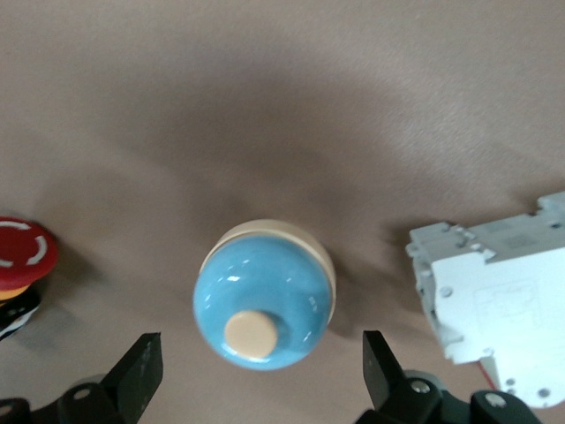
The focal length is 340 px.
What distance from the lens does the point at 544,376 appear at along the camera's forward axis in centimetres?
11.7

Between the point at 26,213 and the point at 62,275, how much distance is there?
0.115ft

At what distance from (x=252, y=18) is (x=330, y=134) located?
2.09 inches

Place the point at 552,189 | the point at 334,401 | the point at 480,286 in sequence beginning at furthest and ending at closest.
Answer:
the point at 334,401 → the point at 552,189 → the point at 480,286

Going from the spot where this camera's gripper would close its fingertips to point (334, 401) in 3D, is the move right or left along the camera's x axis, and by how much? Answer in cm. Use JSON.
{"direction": "right", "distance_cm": 3.6}

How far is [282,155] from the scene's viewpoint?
0.466ft

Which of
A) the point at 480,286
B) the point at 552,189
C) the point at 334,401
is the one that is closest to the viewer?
the point at 480,286

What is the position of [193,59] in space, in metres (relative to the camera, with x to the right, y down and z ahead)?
(-0.036, -0.062, 0.136)

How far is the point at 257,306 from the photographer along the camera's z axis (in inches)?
4.72

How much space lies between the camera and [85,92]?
0.146 m

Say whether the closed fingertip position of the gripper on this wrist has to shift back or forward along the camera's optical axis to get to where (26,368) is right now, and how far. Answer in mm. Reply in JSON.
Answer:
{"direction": "forward", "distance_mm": 32}

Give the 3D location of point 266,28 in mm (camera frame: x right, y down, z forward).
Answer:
(-7, -70, 129)

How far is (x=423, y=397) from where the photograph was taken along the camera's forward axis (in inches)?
3.91

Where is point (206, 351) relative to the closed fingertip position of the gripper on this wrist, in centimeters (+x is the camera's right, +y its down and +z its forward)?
(-3.0, 1.1, 1.1)

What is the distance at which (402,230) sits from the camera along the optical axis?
0.143m

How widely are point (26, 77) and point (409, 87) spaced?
0.161m

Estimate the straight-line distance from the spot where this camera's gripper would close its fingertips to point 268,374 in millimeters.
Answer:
24

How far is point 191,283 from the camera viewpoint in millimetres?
165

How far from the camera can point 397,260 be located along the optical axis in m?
0.147

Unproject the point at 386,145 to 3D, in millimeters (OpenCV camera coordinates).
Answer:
(40, -27, 135)

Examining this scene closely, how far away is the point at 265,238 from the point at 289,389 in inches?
3.54

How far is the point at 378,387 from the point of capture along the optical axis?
12.5 cm

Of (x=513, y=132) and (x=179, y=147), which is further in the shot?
(x=179, y=147)

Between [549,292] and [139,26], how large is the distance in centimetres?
17.6

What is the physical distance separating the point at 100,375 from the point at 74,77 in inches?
6.06

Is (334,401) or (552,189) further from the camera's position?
(334,401)
